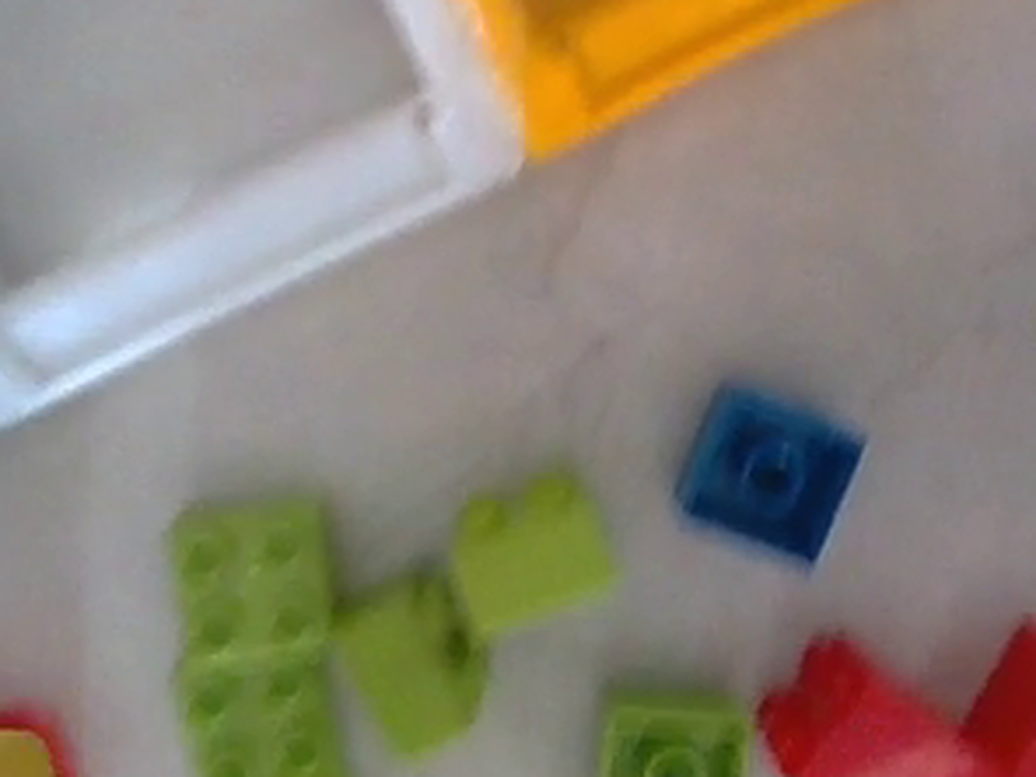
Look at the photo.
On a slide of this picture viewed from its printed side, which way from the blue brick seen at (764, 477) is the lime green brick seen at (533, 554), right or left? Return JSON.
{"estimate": "left"}

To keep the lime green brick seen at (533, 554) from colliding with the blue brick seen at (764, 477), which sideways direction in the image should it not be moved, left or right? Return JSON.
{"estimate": "right"}

